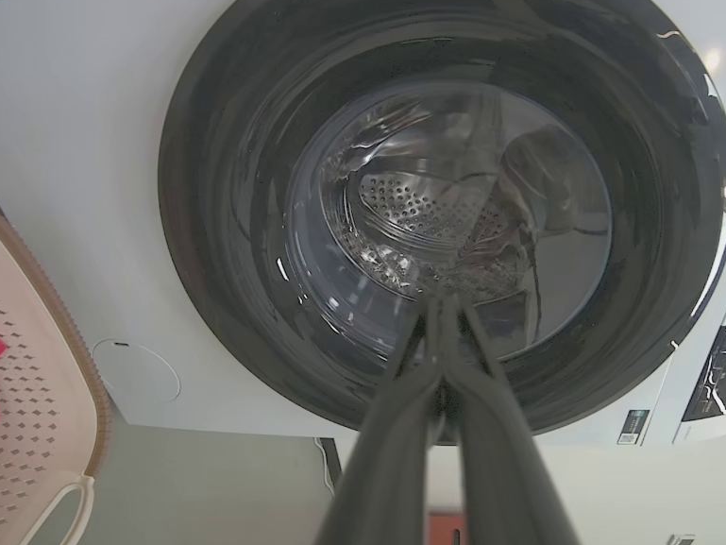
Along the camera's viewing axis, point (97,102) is 40.6cm out.
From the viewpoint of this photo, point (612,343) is 41.6cm away.
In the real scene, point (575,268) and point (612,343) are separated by 8.3cm, point to point.
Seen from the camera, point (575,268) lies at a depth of 41.1cm.
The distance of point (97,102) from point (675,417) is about 66.4cm.
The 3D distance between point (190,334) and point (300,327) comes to 15.6cm.
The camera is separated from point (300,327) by 48.2cm.
